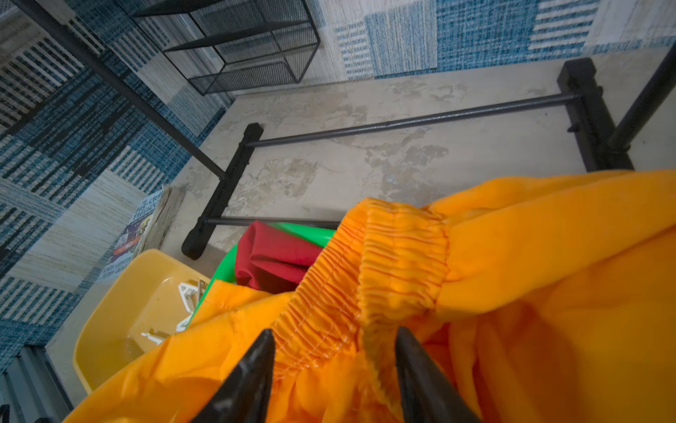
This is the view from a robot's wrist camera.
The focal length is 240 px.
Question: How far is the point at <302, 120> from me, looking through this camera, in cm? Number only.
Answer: 53.9

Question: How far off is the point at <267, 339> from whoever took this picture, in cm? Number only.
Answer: 8.8

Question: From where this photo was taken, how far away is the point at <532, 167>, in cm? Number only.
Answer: 29.3

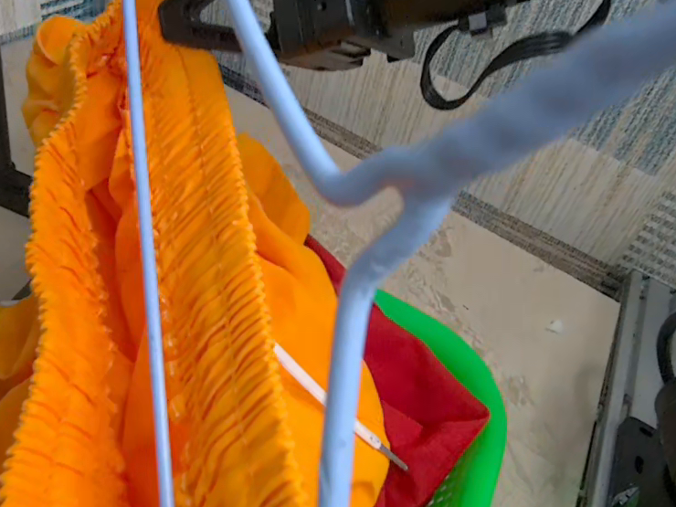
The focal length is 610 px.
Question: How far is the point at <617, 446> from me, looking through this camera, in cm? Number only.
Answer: 47.2

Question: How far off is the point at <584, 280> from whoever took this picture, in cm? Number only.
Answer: 63.4

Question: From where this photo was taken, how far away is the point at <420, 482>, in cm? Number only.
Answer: 33.5

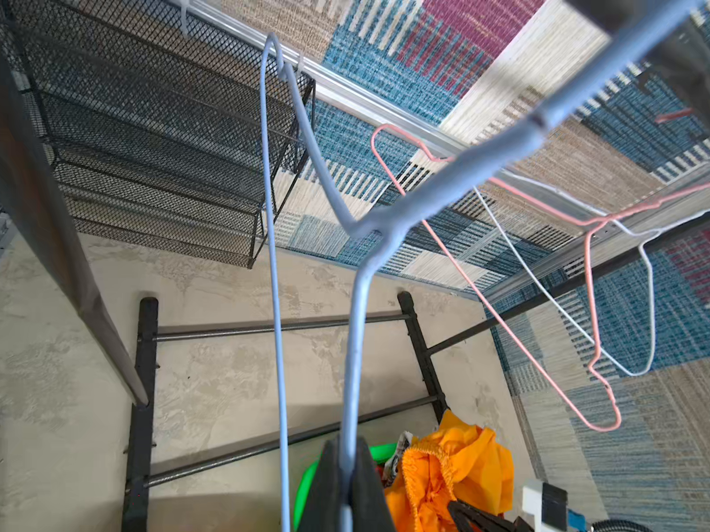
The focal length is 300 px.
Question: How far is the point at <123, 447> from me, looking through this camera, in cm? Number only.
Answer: 40.2

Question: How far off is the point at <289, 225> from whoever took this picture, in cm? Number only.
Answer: 68.5

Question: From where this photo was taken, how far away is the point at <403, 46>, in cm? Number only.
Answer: 39.5

